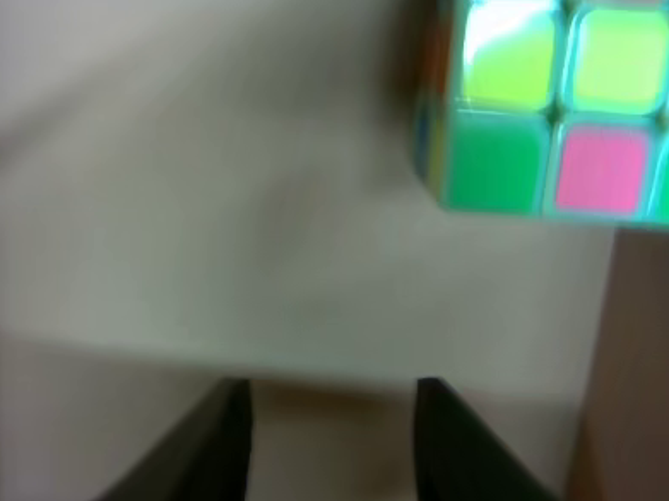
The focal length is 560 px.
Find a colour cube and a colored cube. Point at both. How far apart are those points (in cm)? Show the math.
Colour cube: pixel (613, 40), depth ≈ 9.4 cm
Colored cube: pixel (510, 35), depth ≈ 9.5 cm
Difference in the image plane ≈ 1.7 cm
Depth difference = 9.5 - 9.4 = 0.1 cm
Straight-line distance = √(difference in the image plane² + depth difference²) = √(1.7² + 0.1²) = 1.7 cm
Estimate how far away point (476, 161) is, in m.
0.100
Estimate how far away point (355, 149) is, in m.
0.157
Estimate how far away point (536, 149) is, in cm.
9.9
